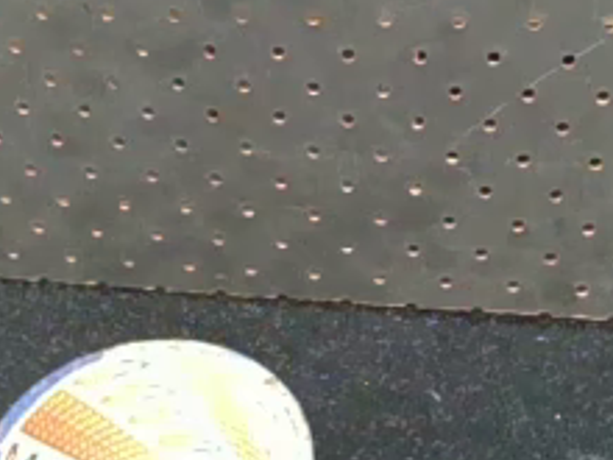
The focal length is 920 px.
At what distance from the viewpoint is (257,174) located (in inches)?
13.71

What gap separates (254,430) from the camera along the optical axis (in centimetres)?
27.1

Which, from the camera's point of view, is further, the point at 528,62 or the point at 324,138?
the point at 324,138

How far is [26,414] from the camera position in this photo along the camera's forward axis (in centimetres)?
25.3

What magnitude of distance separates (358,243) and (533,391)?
84 mm

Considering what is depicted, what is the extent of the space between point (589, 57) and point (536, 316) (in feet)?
0.337

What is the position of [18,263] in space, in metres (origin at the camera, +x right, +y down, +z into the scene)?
(-0.122, 0.014, 0.384)

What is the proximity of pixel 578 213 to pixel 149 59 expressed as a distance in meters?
0.167

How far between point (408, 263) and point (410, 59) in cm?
8.0

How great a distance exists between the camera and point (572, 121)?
31.9 cm

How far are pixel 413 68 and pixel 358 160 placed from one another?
41 millimetres

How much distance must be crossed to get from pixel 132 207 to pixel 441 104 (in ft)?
0.423

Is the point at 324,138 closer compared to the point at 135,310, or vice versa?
the point at 324,138

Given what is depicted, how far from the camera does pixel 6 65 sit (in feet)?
1.136

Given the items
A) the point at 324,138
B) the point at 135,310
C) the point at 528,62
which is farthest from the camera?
the point at 135,310

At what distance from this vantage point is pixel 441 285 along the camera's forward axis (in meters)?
0.355

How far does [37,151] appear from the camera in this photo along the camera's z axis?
1.181 feet

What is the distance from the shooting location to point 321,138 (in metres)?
0.337

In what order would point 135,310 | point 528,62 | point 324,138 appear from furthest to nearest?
point 135,310, point 324,138, point 528,62

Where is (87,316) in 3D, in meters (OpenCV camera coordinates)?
(-0.088, 0.034, 0.367)

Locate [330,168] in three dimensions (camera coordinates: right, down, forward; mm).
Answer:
(9, -23, 342)

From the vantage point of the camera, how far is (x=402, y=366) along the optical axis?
0.337 metres
